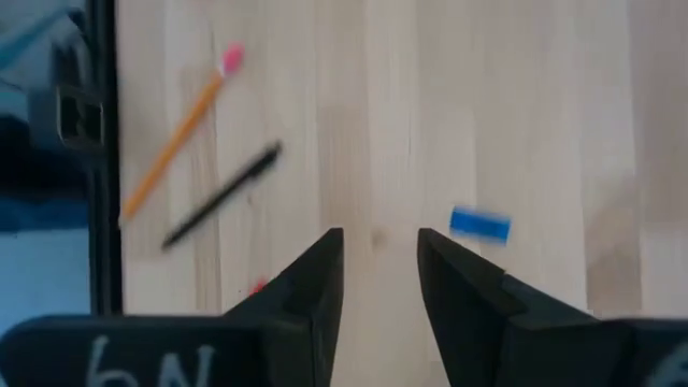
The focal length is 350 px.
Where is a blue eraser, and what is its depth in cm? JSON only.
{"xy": [479, 224], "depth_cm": 31.0}
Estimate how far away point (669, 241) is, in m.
0.307
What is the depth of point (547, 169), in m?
0.312
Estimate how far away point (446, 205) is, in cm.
31.3
